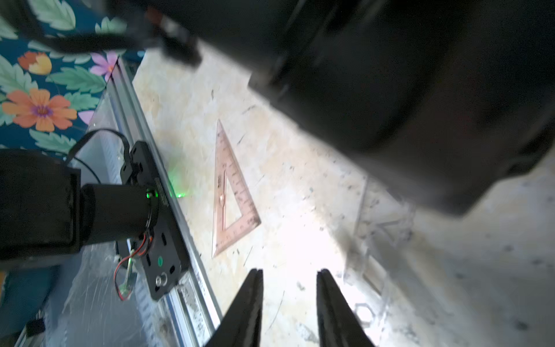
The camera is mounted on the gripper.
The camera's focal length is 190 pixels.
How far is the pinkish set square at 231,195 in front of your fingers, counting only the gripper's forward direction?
9.9cm
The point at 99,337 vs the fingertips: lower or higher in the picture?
lower
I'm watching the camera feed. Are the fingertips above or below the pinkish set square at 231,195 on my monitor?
below
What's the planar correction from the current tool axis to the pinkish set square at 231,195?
left 5.5cm, then down 2.1cm
